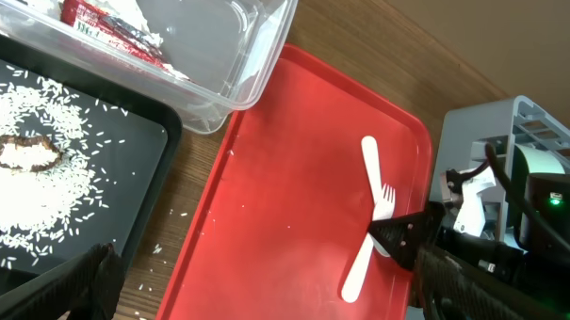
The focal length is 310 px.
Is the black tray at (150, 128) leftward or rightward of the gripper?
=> I'd say left.
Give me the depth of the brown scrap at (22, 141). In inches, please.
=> Close to 9.8 inches.
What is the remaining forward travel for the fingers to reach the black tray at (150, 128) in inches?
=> Around 8.8 inches to go.
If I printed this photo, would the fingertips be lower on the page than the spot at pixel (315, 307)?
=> No.
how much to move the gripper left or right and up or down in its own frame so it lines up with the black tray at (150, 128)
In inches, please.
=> Aligning the claw with the black tray at (150, 128) in the gripper's frame takes 4.8 inches to the left and 1.8 inches down.
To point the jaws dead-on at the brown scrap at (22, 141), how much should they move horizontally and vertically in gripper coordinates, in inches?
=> Move the gripper 8.0 inches to the left and 1.2 inches down.
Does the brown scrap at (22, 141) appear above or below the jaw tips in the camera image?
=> In the camera image, the brown scrap at (22, 141) is above the jaw tips.
